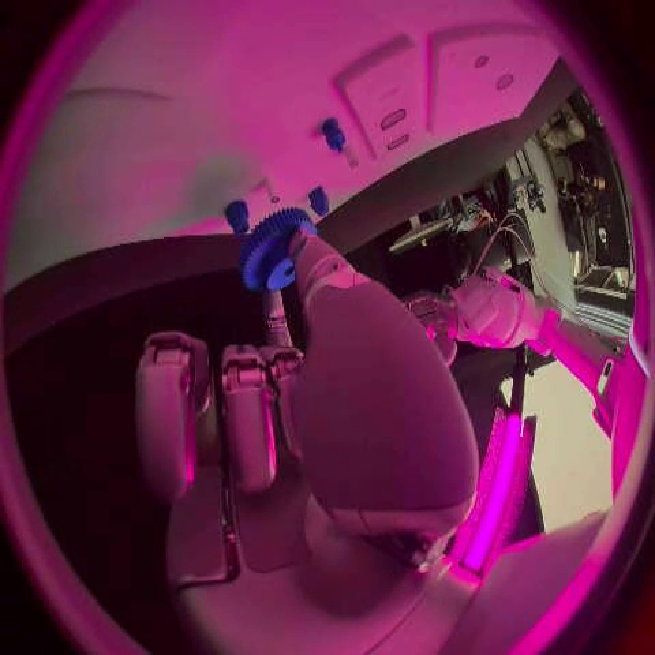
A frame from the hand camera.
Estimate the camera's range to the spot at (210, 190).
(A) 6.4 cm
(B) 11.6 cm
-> B
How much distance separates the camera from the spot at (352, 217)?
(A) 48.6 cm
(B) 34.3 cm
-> B
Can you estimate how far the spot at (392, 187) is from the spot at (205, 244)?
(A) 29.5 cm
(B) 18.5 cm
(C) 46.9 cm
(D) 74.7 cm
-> A
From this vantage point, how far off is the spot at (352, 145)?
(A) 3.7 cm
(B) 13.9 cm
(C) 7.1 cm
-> B
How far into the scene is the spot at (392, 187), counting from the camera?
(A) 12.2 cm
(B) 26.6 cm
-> B
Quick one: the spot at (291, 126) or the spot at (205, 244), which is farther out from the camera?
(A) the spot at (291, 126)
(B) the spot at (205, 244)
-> B
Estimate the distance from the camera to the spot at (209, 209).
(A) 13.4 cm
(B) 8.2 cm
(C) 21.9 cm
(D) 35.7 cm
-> A
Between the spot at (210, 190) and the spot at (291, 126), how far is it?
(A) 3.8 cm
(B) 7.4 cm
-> B
